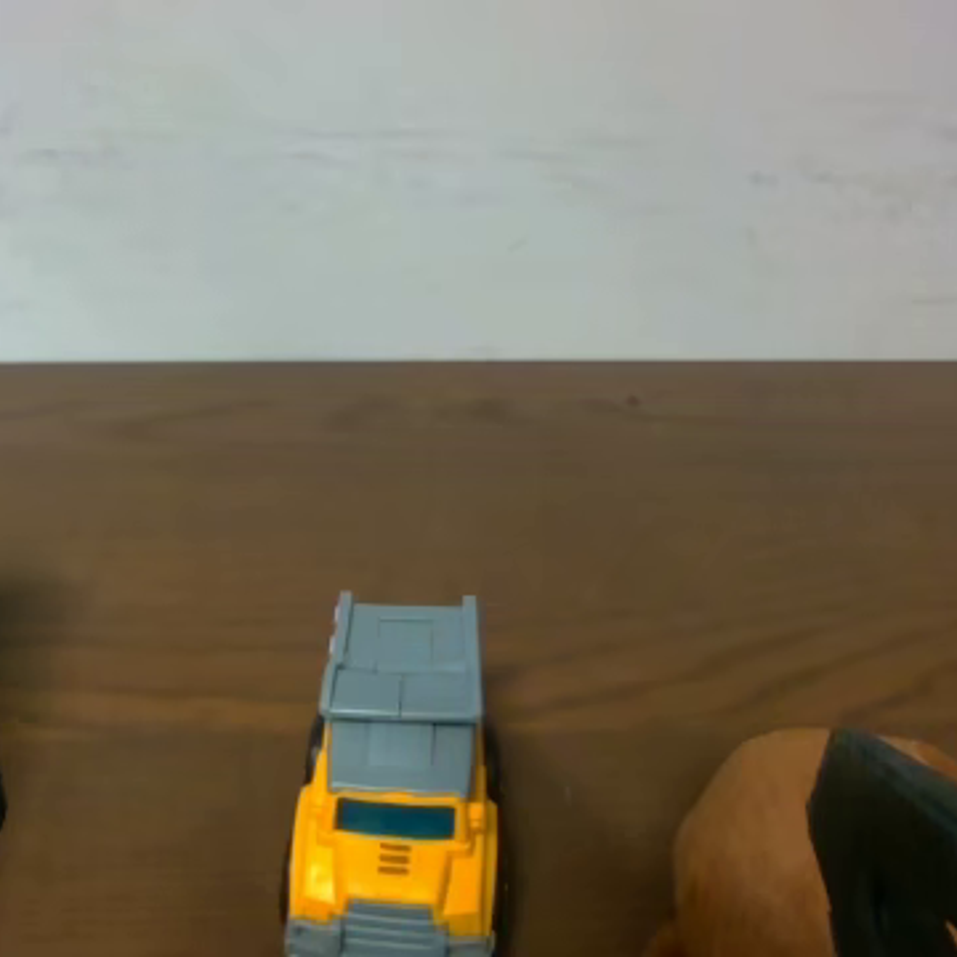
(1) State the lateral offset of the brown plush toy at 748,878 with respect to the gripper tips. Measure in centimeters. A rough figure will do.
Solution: 8 centimeters right, more or less.
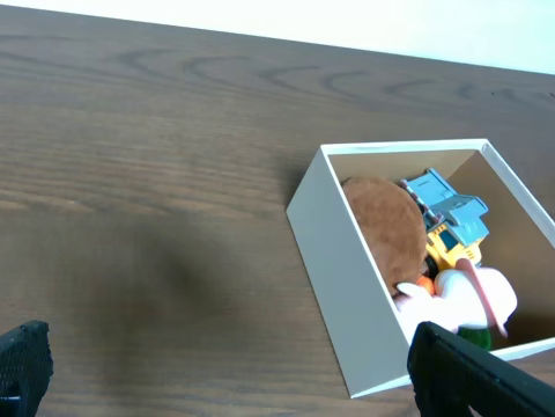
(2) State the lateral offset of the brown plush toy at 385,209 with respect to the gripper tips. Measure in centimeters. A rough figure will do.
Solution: 14 centimeters right, more or less.
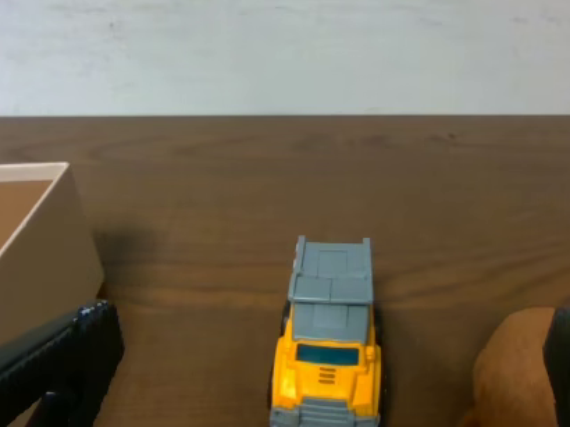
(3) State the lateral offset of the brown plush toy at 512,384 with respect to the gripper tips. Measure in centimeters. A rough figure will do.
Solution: 8 centimeters right, more or less.
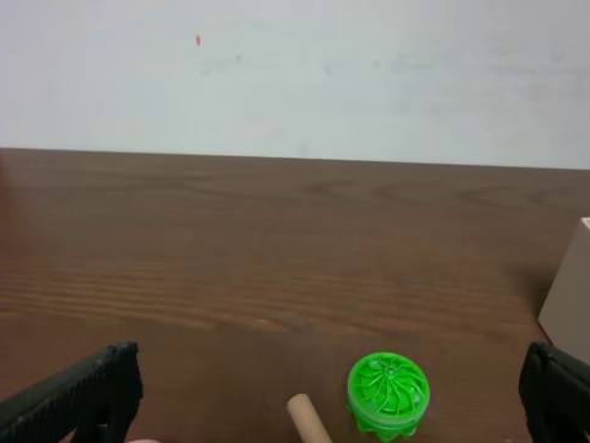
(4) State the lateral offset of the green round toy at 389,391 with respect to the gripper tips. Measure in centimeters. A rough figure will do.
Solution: 4 centimeters right, more or less.
